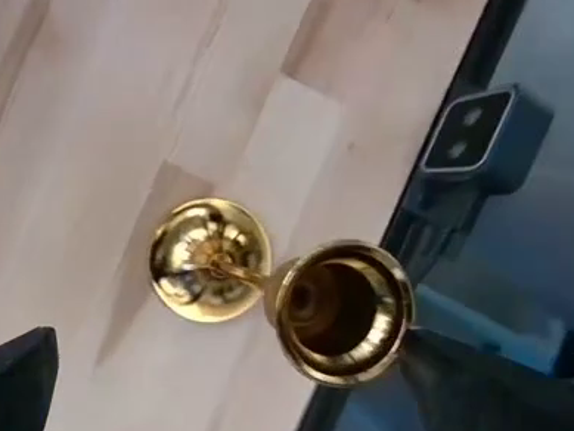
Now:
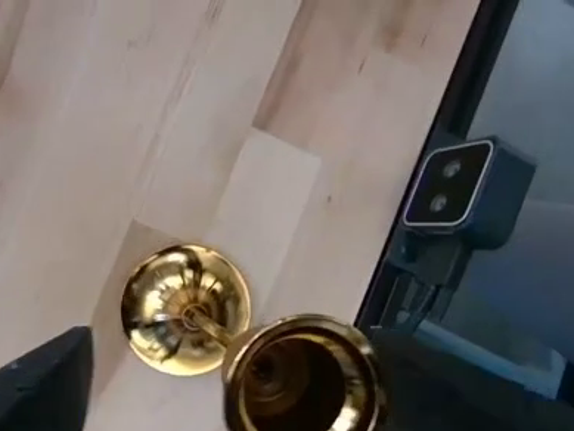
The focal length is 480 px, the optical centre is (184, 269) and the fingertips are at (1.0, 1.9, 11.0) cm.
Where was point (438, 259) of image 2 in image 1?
[453, 205]
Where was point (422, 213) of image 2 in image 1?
[441, 159]
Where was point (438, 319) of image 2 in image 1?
[450, 265]
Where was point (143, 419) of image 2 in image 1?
[164, 364]
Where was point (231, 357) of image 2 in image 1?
[276, 283]
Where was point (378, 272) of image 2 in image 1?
[395, 217]
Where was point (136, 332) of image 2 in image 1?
[164, 280]
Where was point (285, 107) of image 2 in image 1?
[313, 54]
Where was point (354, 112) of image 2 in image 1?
[380, 60]
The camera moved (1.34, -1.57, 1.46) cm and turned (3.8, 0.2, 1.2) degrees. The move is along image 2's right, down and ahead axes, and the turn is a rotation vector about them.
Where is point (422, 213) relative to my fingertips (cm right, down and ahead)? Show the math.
In image 1: (441, 159)
Lens distortion: small
With the camera's turn undone = (441, 159) rotated by (-3.8, -0.2, -1.2) degrees = (433, 187)
Disparity in y = 187 - 213 = -26 px
Pixels from centre = 187 - 269 = -82 px
Depth = (focal length · move down - pixels from centre · move ahead) / disparity = (480 · (-1.57) - (-82) · 1.46) / (-26) = (-753.6 - (-119.72)) / (-26) = -633.88 / (-26) = 24.4 cm
Right of the camera = (x - centre x) · depth / focal length = (422 - 184) · 24.4 / 480 = 12.1 cm
Down from the camera = (y - centre y) · depth / focal length = (213 - 269) · 24.4 / 480 = -2.8 cm
Offset = (right, down, depth) - fingertips = (12.1, -2.8, 24.4) - (1.0, 1.9, 11.0) = (11.1, -4.7, 13.4) cm
Between the fingers? no
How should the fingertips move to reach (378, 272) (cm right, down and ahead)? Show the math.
In image 1: (395, 217)
Lens distortion: small
With the camera's turn undone = (395, 217) rotated by (-3.8, -0.2, -1.2) degrees = (391, 245)
Disparity in y = 245 - 272 = -27 px
Pixels from centre = 245 - 269 = -24 px
Depth = (focal length · move down - pixels from centre · move ahead) / disparity = (480 · (-1.57) - (-24) · 1.46) / (-27) = (-753.6 - (-35.04)) / (-27) = -718.56 / (-27) = 26.6 cm
Right of the camera = (x - centre x) · depth / focal length = (378 - 184) · 26.6 / 480 = 10.8 cm
Down from the camera = (y - centre y) · depth / focal length = (272 - 269) · 26.6 / 480 = 0.2 cm
Offset = (right, down, depth) - fingertips = (10.8, 0.2, 26.6) - (1.0, 1.9, 11.0) = (9.8, -1.7, 15.6) cm
Between the fingers? no
